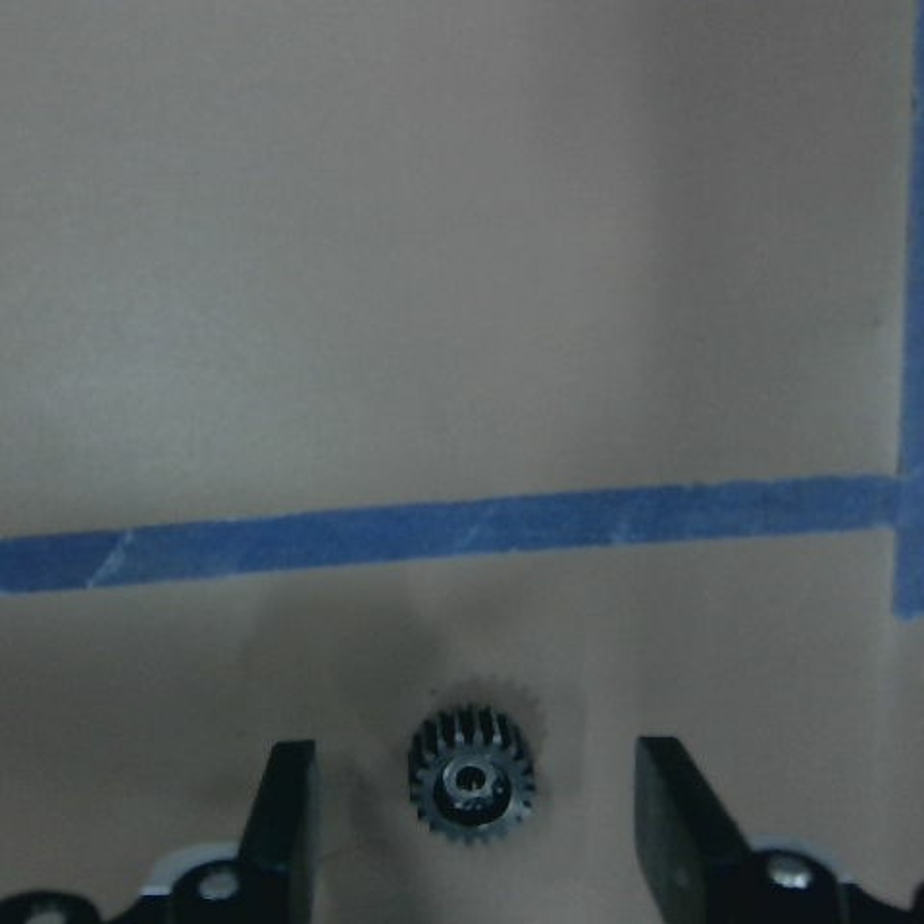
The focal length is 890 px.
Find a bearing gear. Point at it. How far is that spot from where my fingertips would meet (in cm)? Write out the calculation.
Where the fingertips would meet: pixel (474, 784), depth ~ 16.0 cm
Bearing gear: pixel (470, 769), depth ~ 16.1 cm
Ahead = object depth - fingertip depth = 16.1 - 16.0 = 0.1 cm
Right of the fingertips ~ -0.1 cm
Down from the fingertips ~ -0.3 cm
Straight-line distance = sqrt(ahead**2 + right**2 + down**2) = sqrt(0.1**2 + (-0.1)**2 + (-0.3)**2) = 0.3 cm
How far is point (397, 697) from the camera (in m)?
0.161
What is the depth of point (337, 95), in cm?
14.0
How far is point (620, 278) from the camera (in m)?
0.146
